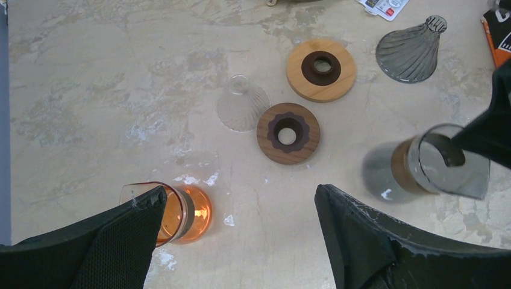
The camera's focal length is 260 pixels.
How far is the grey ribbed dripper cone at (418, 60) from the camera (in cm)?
45.6
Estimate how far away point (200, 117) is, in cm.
44.4
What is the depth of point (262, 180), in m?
0.416
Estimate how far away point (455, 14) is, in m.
0.487
